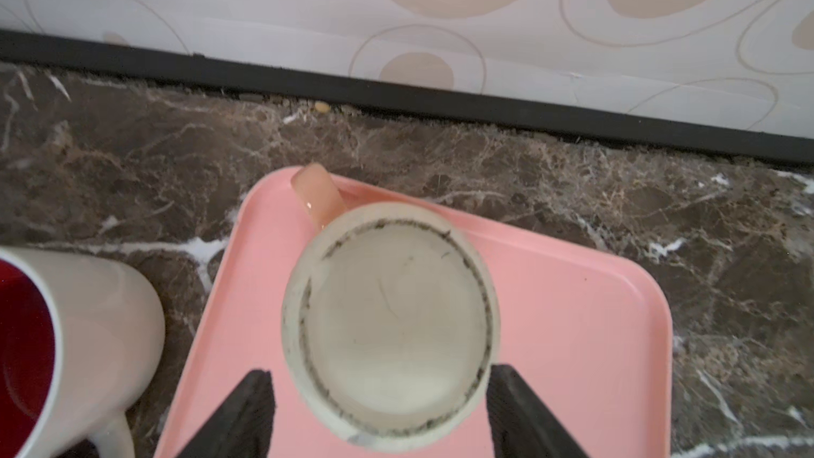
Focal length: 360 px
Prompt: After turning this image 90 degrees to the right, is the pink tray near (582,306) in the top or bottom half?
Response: bottom

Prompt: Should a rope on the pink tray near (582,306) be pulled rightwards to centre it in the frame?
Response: no

